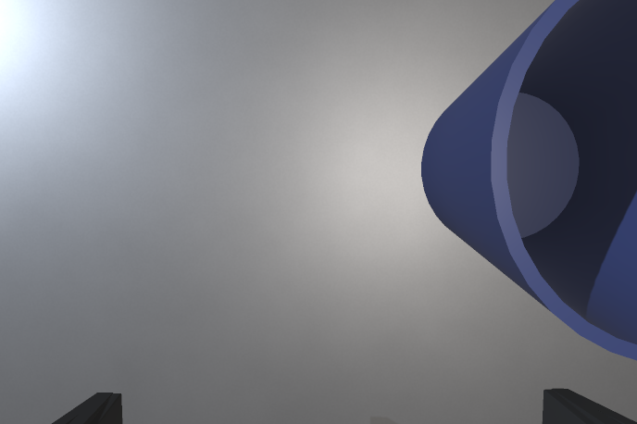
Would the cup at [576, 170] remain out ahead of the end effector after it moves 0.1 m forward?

No.

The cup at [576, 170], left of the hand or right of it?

Right.

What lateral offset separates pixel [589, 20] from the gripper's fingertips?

0.063 m right.

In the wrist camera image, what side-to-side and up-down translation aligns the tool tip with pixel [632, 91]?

0.091 m right and 0.074 m up.

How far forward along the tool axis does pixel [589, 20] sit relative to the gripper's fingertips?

About 0.022 m.

